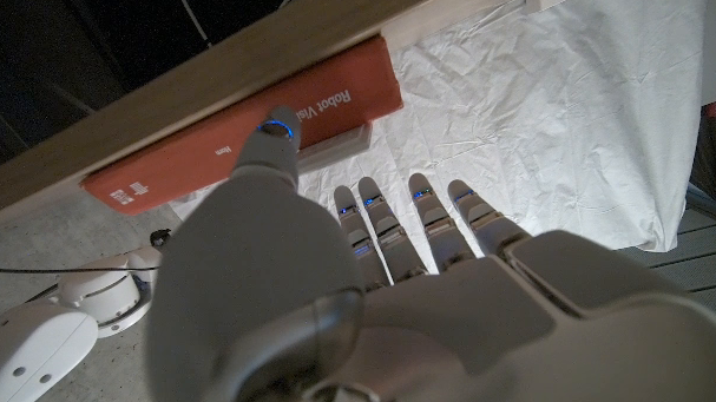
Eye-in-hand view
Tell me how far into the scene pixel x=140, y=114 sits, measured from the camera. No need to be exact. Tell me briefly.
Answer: By my estimate, pixel x=140, y=114 is 6 in from the camera.
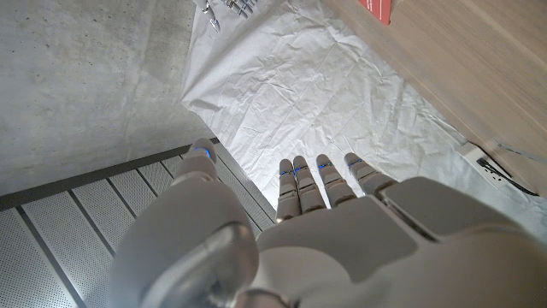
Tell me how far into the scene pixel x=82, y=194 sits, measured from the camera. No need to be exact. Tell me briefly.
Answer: By my estimate, pixel x=82, y=194 is 48 in from the camera.
